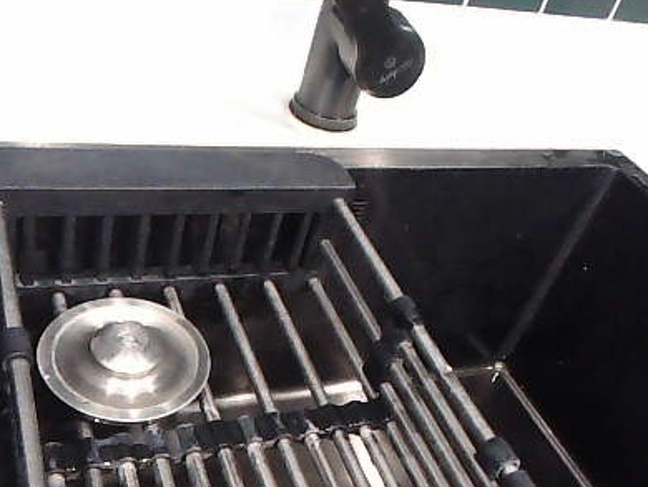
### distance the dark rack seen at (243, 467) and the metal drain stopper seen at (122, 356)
8.2 cm

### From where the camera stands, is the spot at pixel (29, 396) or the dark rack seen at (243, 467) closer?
The spot at pixel (29, 396)

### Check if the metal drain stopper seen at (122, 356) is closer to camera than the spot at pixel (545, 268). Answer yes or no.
Yes

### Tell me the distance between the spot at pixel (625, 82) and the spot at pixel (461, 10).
20.0 cm

